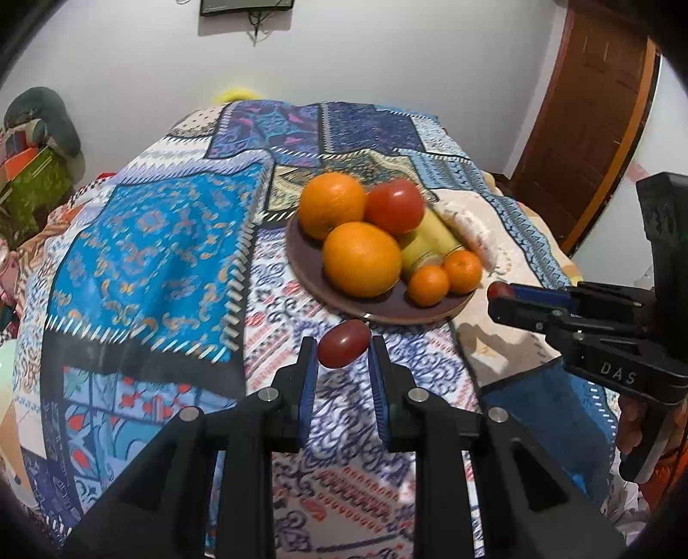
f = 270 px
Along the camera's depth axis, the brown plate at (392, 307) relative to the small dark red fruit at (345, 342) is farther.
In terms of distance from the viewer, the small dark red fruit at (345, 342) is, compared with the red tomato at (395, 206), closer.
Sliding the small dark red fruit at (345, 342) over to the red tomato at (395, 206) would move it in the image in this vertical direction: up.
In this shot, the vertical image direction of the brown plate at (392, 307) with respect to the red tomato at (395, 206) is down.
